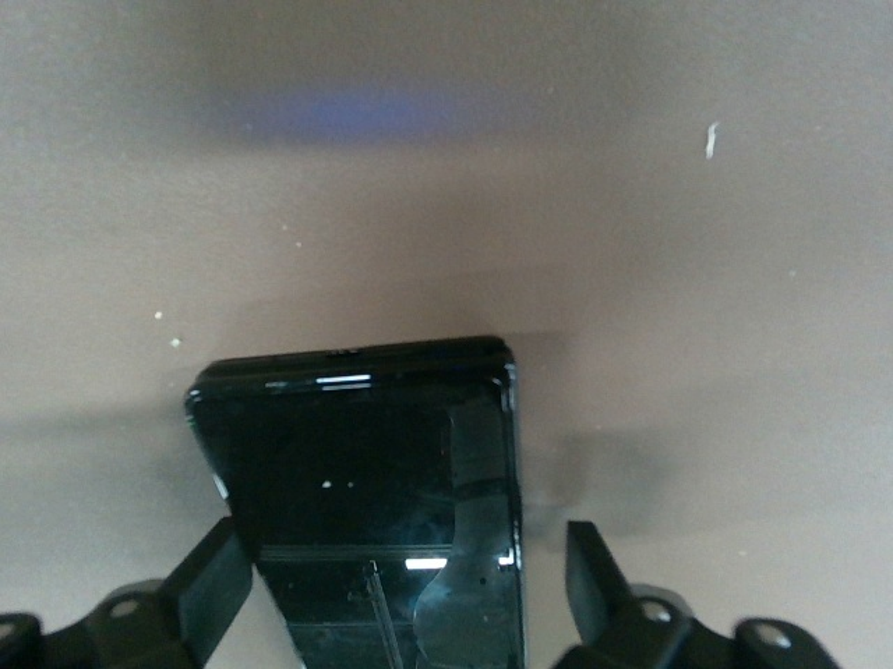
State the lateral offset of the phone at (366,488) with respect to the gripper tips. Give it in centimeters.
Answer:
Left: 0.9 centimeters
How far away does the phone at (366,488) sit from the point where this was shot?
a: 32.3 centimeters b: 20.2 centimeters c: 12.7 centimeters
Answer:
c
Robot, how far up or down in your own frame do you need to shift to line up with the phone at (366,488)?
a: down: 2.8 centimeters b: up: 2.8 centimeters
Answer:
b
